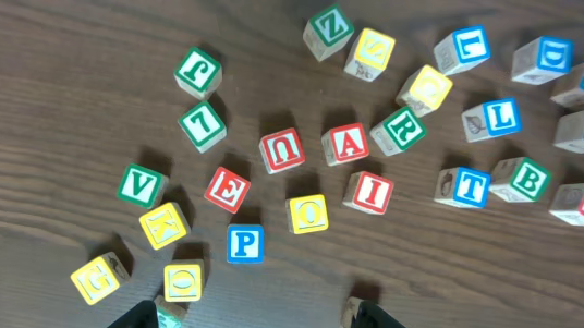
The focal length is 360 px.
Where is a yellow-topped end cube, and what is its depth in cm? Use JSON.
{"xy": [101, 276], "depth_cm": 28.6}
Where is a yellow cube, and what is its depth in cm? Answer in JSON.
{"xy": [307, 211], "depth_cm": 29.6}
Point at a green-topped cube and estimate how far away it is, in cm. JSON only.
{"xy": [520, 175], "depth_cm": 30.7}
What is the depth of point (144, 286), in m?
0.318
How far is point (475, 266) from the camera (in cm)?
33.3
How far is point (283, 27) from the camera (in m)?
0.331
